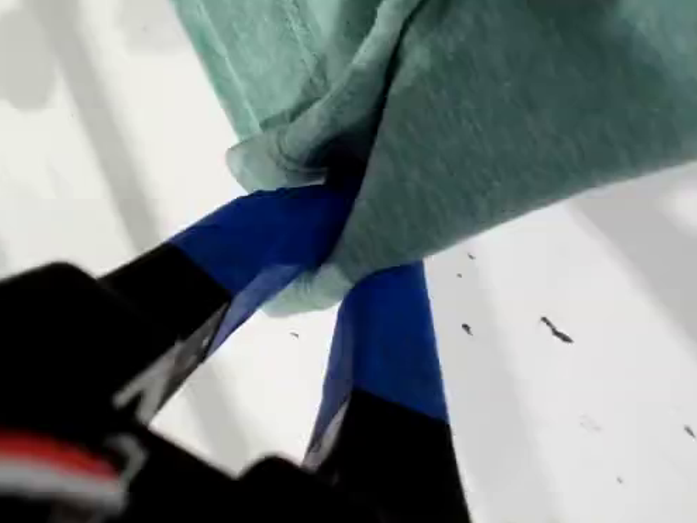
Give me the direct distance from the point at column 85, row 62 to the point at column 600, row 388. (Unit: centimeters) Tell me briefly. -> About 20.1 cm.
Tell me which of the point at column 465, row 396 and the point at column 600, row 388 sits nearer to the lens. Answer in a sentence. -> That would be the point at column 600, row 388.
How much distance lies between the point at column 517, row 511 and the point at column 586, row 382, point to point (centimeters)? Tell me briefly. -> Roughly 7.2 cm.
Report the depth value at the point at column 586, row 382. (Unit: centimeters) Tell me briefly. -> 19.8 cm.
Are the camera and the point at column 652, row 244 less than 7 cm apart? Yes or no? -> No.
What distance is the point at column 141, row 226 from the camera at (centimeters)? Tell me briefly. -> About 28.0 cm.
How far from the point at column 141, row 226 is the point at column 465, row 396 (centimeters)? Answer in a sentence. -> It's about 14.5 cm.
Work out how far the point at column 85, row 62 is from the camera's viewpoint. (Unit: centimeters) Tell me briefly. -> Approximately 24.4 cm.
